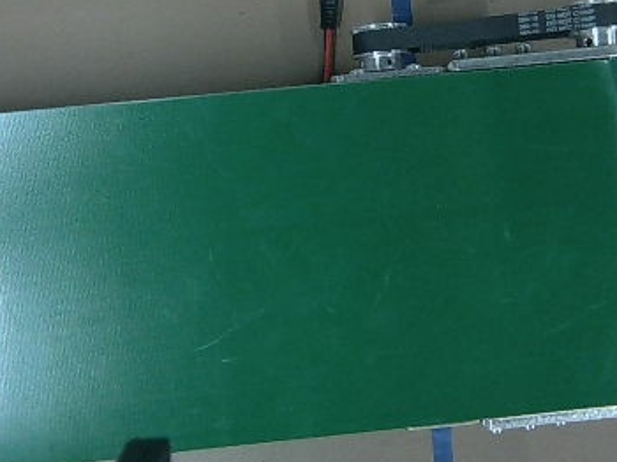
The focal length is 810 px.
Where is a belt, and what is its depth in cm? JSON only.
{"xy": [207, 290], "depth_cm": 34.8}
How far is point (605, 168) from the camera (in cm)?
35.9
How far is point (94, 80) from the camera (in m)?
0.412
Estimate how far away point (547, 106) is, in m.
0.358
